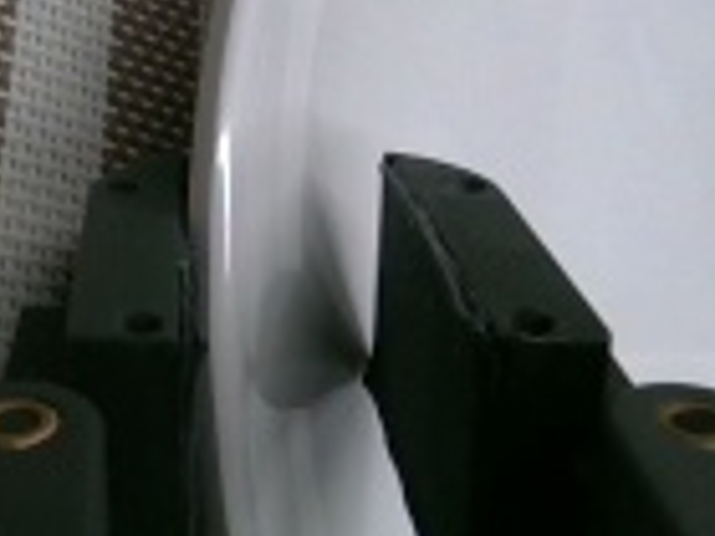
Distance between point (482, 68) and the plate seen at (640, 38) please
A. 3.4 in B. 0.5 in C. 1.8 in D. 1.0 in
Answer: C
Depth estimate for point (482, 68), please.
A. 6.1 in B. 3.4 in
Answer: A
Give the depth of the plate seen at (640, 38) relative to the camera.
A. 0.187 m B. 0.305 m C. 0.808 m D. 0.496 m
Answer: A
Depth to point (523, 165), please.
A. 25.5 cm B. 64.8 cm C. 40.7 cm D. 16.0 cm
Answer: D
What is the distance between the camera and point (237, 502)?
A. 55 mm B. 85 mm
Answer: B
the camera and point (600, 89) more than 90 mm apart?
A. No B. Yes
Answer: B
